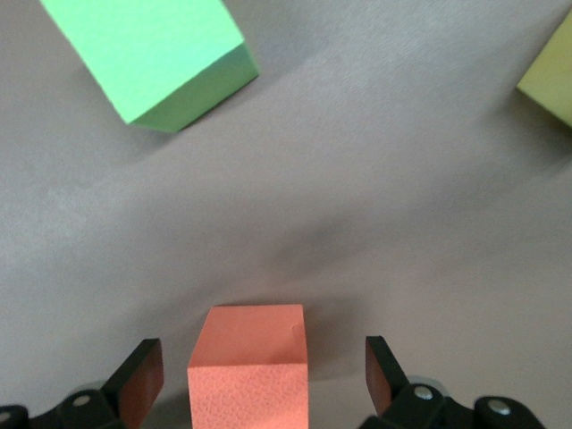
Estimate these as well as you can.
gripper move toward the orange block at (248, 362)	left by 0.8 cm, down by 0.9 cm and back by 0.3 cm
